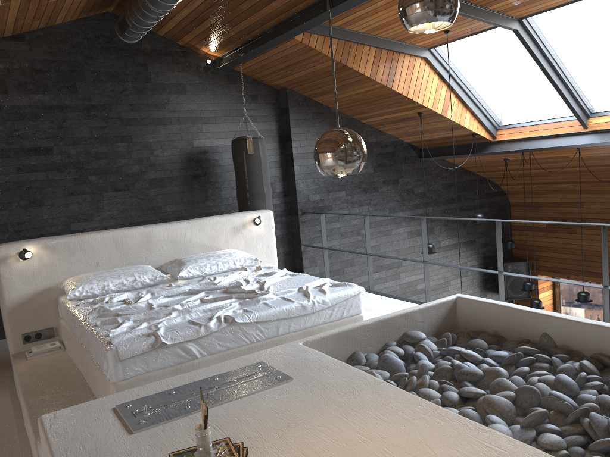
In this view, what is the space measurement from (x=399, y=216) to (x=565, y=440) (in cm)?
386

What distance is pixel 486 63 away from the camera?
651cm

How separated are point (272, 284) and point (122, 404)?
202 centimetres

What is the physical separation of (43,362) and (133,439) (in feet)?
8.40

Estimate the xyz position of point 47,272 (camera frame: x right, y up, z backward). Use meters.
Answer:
(-2.19, -0.38, -4.49)

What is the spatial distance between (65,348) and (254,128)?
3900 millimetres

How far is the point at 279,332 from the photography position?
3.46 metres

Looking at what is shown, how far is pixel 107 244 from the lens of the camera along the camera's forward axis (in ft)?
15.6

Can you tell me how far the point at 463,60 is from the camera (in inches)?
263

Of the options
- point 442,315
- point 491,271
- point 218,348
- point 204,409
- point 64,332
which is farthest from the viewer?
point 491,271

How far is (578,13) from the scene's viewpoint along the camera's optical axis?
17.3 feet

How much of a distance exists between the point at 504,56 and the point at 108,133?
15.6 ft

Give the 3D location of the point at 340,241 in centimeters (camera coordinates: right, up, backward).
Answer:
(52, -21, -780)

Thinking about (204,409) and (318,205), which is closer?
(204,409)

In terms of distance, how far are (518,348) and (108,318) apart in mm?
2590

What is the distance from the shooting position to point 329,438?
183 centimetres

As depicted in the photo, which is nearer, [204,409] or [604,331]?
[204,409]

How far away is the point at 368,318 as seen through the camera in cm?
519

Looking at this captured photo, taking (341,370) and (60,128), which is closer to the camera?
(341,370)

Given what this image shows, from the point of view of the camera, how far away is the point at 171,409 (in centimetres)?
216

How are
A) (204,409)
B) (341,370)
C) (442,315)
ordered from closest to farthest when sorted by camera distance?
1. (204,409)
2. (341,370)
3. (442,315)

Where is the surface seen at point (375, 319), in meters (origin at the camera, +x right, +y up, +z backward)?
(0.42, -0.55, -3.16)

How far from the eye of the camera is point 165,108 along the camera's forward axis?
6.48 meters
